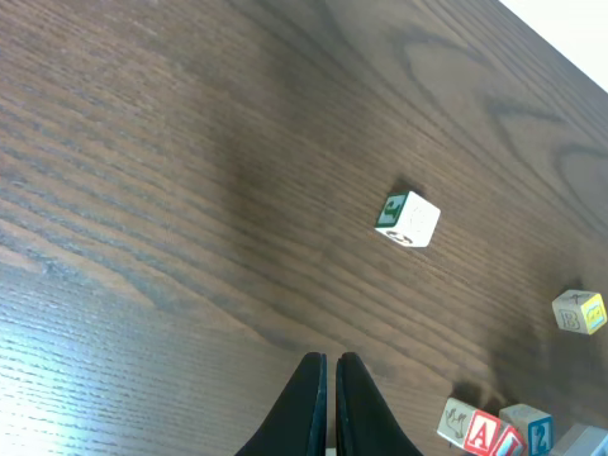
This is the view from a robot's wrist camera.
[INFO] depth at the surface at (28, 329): 22.8 cm.
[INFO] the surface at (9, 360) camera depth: 22.4 cm.
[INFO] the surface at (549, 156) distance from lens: 38.6 cm.
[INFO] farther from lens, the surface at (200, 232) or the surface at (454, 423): The surface at (454, 423).
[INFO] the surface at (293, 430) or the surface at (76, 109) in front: The surface at (293, 430).
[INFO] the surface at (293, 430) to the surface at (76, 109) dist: 24.1 cm.
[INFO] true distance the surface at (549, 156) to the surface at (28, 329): 43.6 cm.
